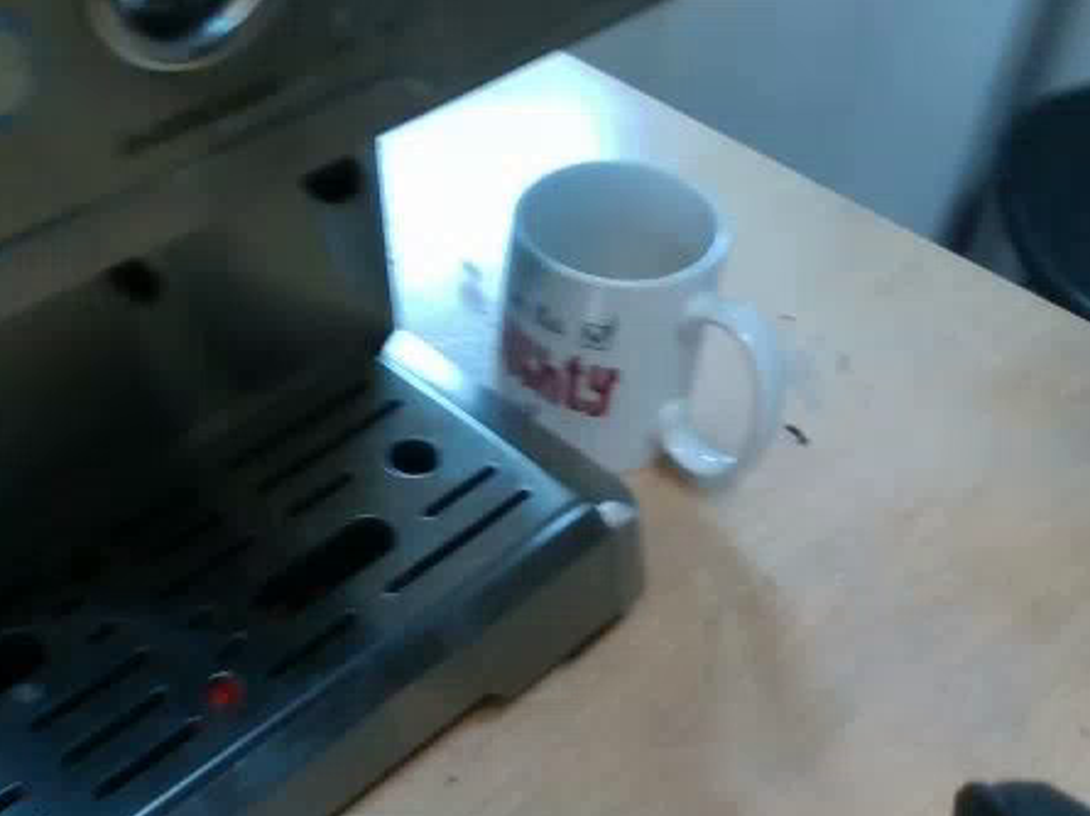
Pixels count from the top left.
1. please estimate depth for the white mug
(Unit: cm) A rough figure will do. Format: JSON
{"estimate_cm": 59}
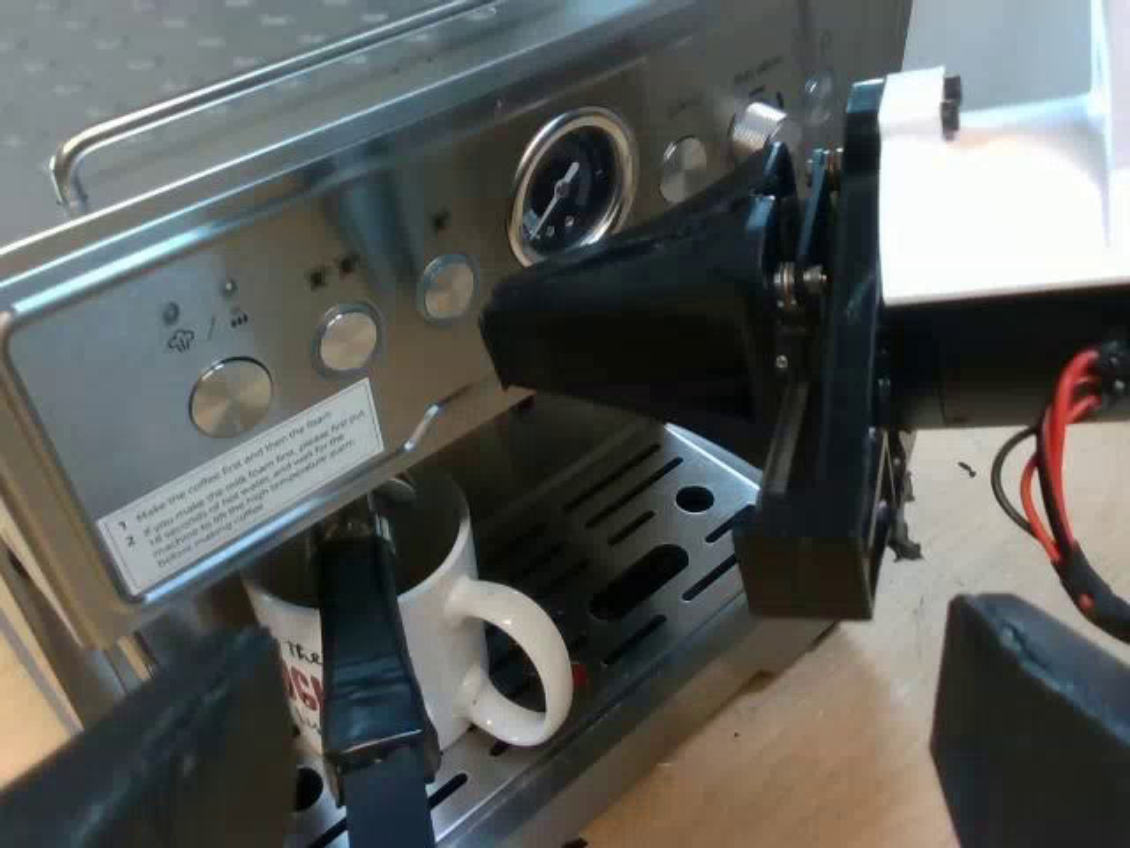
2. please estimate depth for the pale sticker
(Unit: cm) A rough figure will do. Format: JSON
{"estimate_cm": 24}
